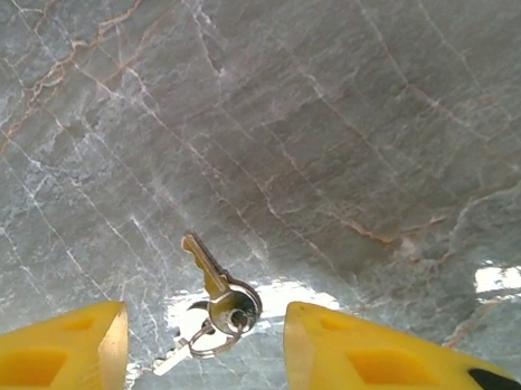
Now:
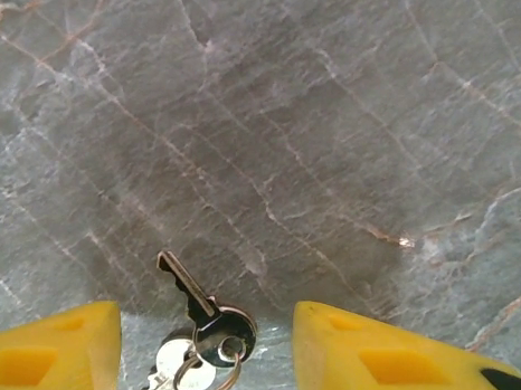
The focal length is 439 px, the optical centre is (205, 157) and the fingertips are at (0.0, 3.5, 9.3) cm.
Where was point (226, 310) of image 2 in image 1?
[233, 289]
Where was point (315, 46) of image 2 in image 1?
[305, 71]
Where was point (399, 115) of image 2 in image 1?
[377, 129]
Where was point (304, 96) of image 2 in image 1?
[297, 112]
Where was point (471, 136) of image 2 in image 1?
[441, 149]
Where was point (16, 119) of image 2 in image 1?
[82, 126]
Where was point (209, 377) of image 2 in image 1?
[221, 344]
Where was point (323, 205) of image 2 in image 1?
[314, 203]
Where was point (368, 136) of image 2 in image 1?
[350, 146]
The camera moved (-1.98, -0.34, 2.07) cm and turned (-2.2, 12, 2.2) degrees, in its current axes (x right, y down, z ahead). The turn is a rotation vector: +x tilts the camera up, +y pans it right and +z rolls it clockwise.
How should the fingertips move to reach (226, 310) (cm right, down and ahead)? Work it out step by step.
Match in image 1: (233, 289)
Lens distortion: small
With the camera's turn undone = (233, 289) rotated by (2.2, -12, -2.2) degrees = (146, 272)
Disparity in x = 146 - 226 = -80 px
Pixels from centre = 146 - 205 = -59 px
Depth = (focal length * move right - pixels from centre * move ahead) / disparity = (439 * (-1.98) - (-59) * 2.07) / (-80) = (-869.22 - (-122.13)) / (-80) = -747.09 / (-80) = 9.3 cm
Right of the camera = (x - centre x) * depth / focal length = (226 - 205) * 9.3 / 439 = 0.4 cm
Down from the camera = (y - centre y) * depth / focal length = (310 - 157) * 9.3 / 439 = 3.2 cm
From the fingertips = (right, down, depth) - fingertips = (0.4, 3.2, 9.3) - (0.0, 3.5, 9.3) = (0.4, -0.3, 0.0) cm
If I closed now, would that point be between the fingertips? yes
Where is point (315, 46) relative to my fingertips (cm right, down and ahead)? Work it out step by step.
Match in image 1: (305, 71)
Lens distortion: small
With the camera's turn undone = (305, 71) rotated by (2.2, -12, -2.2) degrees = (208, 54)
Disparity in x = 208 - 315 = -107 px
Pixels from centre = 208 - 205 = 3 px
Depth = (focal length * move right - pixels from centre * move ahead) / disparity = (439 * (-1.98) - 3 * 2.07) / (-107) = (-869.22 - 6.21) / (-107) = -875.43 / (-107) = 8.2 cm
Right of the camera = (x - centre x) * depth / focal length = (315 - 205) * 8.2 / 439 = 2.1 cm
Down from the camera = (y - centre y) * depth / focal length = (46 - 157) * 8.2 / 439 = -2.1 cm
From the fingertips = (right, down, depth) - fingertips = (2.1, -2.1, 8.2) - (0.0, 3.5, 9.3) = (2.1, -5.6, -1.1) cm
If I closed now, would that point be between the fingertips? no
